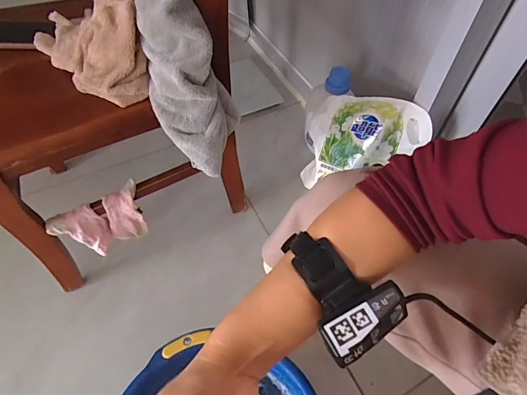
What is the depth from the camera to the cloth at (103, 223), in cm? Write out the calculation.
Edge pixels: (45, 229), (135, 185)
True span across the line of sight ~ 19.1 cm
Apparent span = sqrt((135 - 45)**2 + (229 - 185)**2) = 100 px
Focal length ~ 360 px
Distance = focal length * true span / apparent span = 360 * 19.1 / 100 = 68.8 cm
